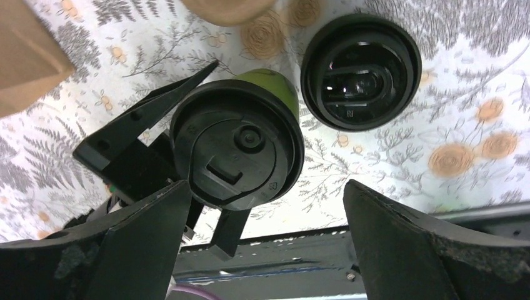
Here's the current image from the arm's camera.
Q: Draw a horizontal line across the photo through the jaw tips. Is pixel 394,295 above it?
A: No.
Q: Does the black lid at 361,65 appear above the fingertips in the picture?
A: Yes.
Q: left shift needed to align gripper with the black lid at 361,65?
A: no
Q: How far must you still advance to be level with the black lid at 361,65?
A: 88 millimeters from the fingertips.
